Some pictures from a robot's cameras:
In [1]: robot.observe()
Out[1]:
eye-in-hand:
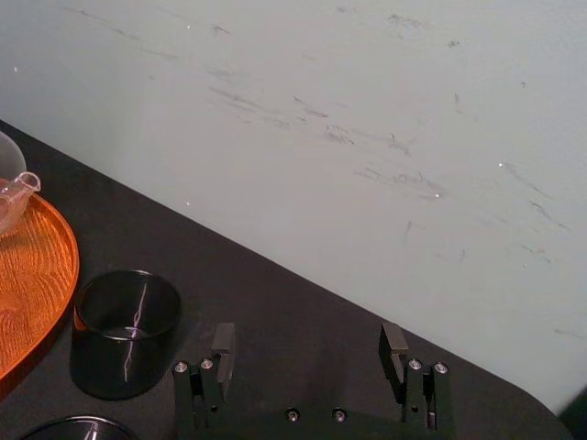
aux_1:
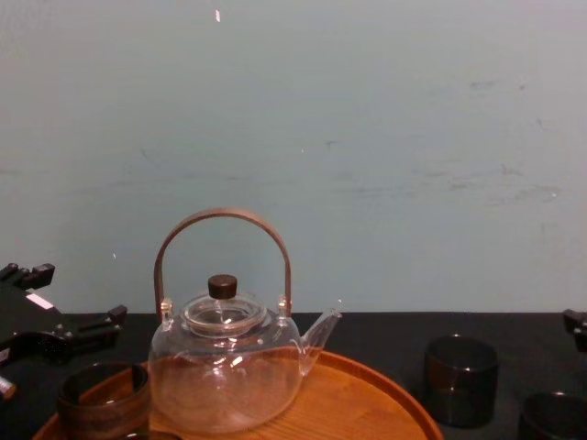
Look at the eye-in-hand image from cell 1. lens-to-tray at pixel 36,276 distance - 29 centimetres.
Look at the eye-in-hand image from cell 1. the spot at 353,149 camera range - 38 centimetres.
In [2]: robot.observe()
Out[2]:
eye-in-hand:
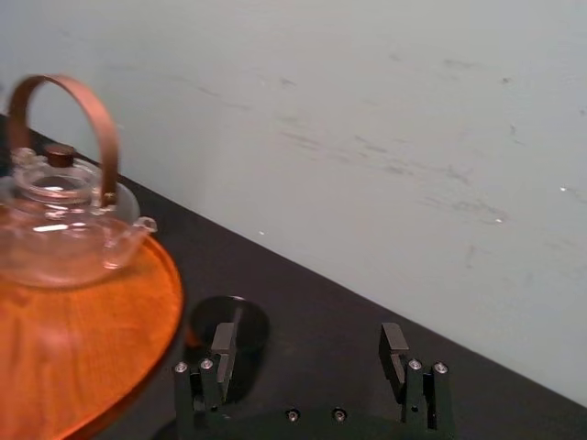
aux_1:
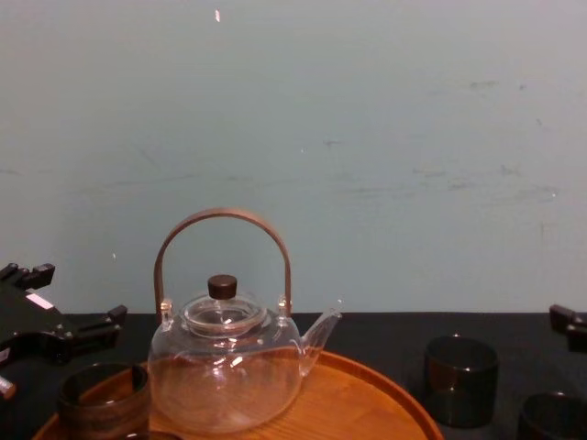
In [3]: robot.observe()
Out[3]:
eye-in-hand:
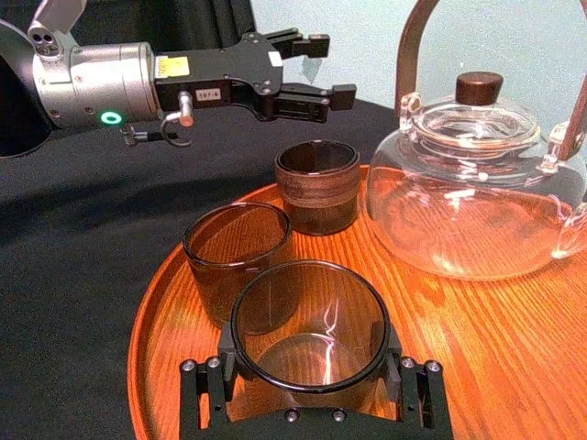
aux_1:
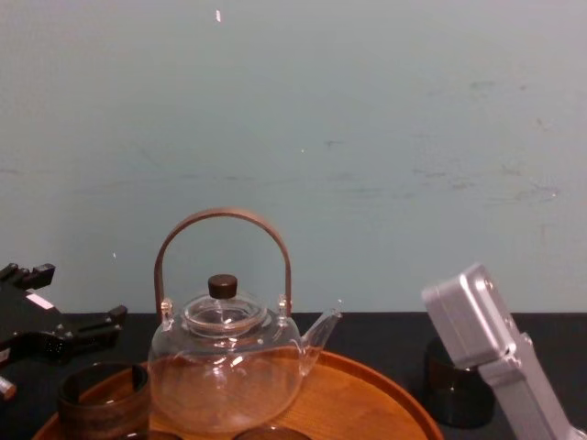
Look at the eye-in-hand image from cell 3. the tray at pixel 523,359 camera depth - 19 centimetres.
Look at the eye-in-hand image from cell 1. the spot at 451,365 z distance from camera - 40 centimetres.
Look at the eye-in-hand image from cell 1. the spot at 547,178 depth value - 34 centimetres.
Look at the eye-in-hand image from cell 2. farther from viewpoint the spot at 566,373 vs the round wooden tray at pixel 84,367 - The spot at 566,373.
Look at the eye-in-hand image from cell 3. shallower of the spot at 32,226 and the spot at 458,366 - The spot at 458,366.
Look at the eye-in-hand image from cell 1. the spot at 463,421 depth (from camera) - 33 centimetres.
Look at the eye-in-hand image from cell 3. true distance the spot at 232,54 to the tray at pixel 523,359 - 29 centimetres.
